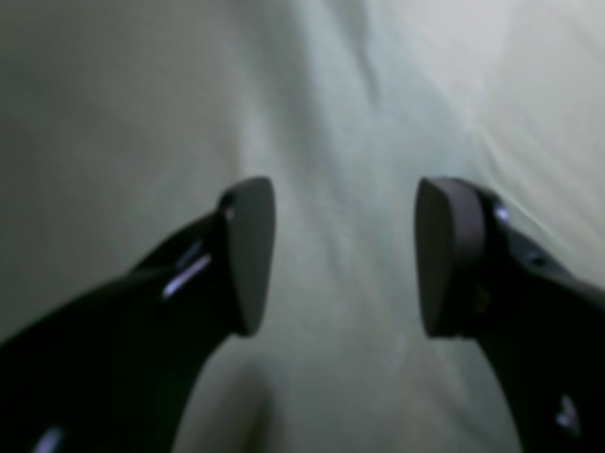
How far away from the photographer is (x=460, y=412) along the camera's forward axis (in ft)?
0.596

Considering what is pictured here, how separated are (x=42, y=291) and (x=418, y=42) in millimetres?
250

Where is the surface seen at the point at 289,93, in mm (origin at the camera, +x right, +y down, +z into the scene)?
(-6, -75, 214)

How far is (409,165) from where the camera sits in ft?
0.714

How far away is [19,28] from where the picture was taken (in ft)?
0.635

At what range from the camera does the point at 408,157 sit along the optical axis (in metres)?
0.219

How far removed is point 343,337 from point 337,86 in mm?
143

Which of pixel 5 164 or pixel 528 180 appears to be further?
pixel 528 180

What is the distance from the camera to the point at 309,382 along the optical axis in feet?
0.567

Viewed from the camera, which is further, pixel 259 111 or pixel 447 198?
pixel 259 111

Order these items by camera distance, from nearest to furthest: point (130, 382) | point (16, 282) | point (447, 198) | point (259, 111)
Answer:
point (130, 382) → point (447, 198) → point (16, 282) → point (259, 111)

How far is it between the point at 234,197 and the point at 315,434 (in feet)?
0.414

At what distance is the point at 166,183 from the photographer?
7.31 inches

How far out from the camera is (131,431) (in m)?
0.068

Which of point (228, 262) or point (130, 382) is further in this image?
point (228, 262)

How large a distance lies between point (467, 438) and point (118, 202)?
20.0cm

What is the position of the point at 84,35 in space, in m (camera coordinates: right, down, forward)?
(-0.106, -0.094, 0.199)

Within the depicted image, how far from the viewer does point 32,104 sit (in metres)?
0.184

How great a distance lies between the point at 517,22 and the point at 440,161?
15.7 cm

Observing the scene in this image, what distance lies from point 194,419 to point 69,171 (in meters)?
0.120

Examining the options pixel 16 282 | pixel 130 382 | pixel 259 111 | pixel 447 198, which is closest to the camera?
pixel 130 382

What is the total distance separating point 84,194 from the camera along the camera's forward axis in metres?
0.177

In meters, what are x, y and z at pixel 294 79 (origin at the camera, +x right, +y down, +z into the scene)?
(-0.004, -0.084, 0.217)
